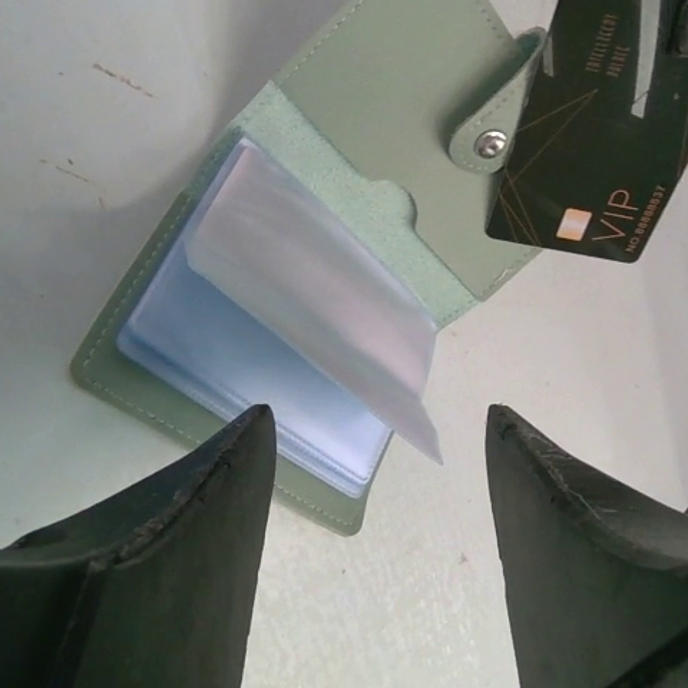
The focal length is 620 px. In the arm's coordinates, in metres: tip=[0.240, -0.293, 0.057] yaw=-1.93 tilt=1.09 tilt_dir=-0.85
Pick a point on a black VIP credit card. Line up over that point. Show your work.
Black VIP credit card: pixel (625, 99)
Where the gripper would land: (269, 407)
Gap right in the picture ≈ 0.069 m
Gap up in the picture ≈ 0.089 m
Picture right, in the arm's axes = (cos(yaw), sin(yaw)) = (cos(-1.93), sin(-1.93)) = (-0.352, -0.936)
Picture up, in the arm's axes = (-sin(yaw), cos(yaw)) = (0.936, -0.352)
Move = gap right · picture right + gap up · picture up = 0.069 · (-0.352, -0.936) + 0.089 · (0.936, -0.352) = (0.059, -0.096) m
Goal = tip + move = (0.240, -0.293) + (0.059, -0.096) = (0.299, -0.389) m
Length of the move = √(0.059² + (-0.096)²) = 0.113 m
Lined up before the move (within 0.02 m)? 0.113 ≥ 0.02, so no
